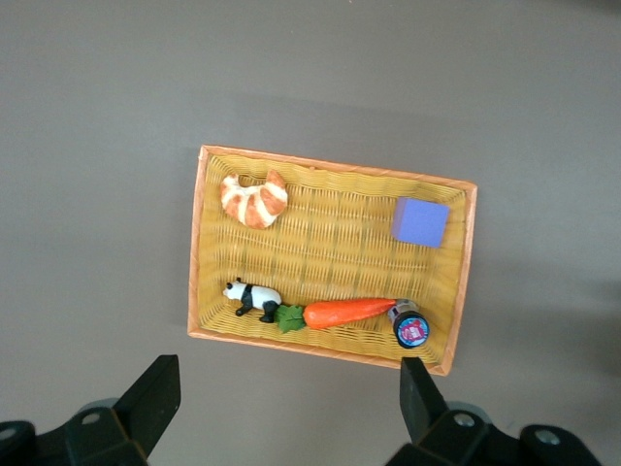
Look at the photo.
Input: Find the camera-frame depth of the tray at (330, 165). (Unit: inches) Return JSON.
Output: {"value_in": 20.8}
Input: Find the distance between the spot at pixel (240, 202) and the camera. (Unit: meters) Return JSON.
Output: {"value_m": 0.556}
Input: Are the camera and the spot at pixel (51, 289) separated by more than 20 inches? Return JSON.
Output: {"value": true}
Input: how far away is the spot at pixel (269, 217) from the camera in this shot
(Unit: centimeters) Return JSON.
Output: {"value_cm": 55.8}
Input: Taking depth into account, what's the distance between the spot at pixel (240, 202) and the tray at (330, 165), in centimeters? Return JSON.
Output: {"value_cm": 14.3}
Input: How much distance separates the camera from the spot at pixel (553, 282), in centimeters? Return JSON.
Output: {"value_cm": 59.3}
